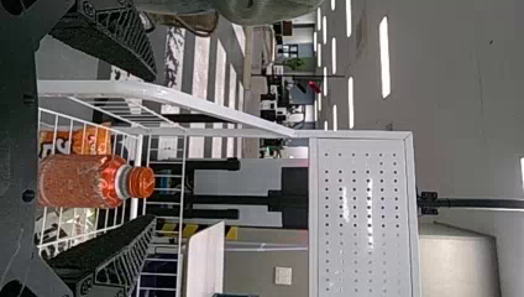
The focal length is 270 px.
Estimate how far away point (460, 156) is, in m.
2.292
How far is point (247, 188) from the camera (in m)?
1.980
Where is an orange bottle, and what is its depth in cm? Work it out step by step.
Position in the image: (84, 181)
Opposite edges: (96, 155), (96, 207)
Apparent span = 207 - 155 = 52 px
Real span ≈ 6.1 cm
Depth = focal length · real span / apparent span = 270 · 6.1 / 52 = 31.7 cm
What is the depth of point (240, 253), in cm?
209.0
